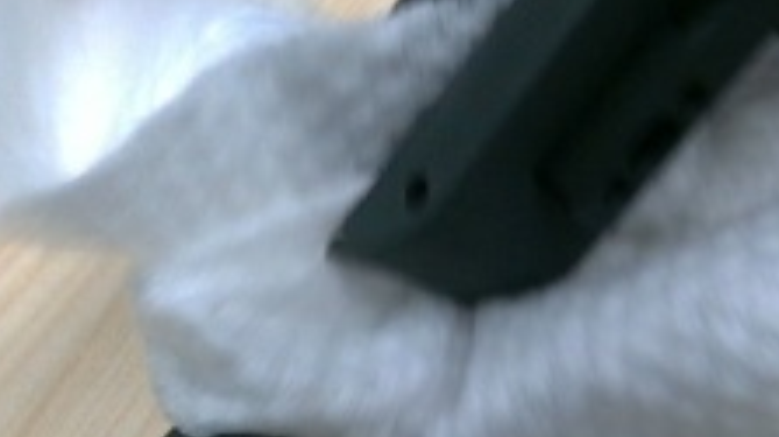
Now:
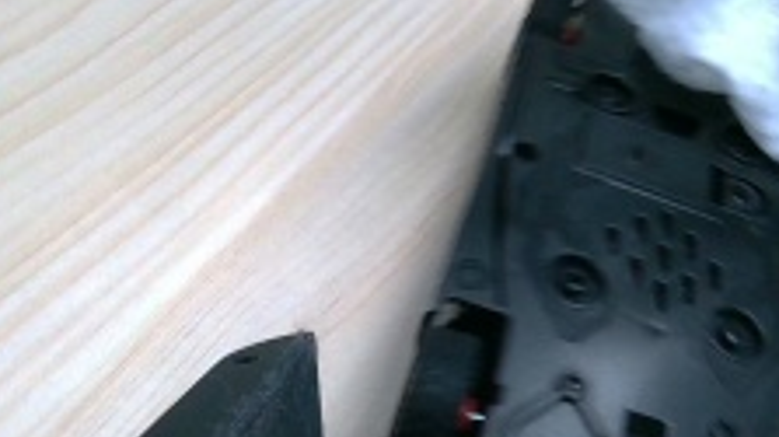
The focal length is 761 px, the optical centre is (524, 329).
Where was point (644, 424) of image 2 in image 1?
hidden
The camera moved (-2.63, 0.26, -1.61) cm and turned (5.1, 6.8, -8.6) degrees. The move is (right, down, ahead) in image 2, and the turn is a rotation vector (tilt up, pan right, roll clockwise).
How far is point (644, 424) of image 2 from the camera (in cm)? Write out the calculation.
In image 1: hidden, so can't triangulate
Estimated depth ≈ 9.8 cm
